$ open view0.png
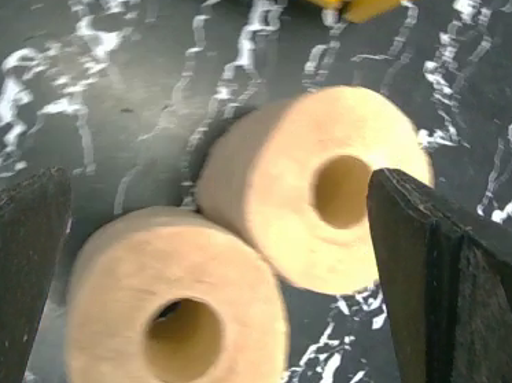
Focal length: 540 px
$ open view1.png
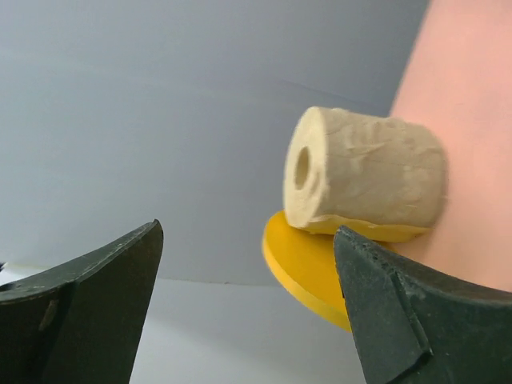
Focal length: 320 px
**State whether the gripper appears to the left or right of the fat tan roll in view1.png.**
Left.

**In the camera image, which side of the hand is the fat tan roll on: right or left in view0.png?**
Left.

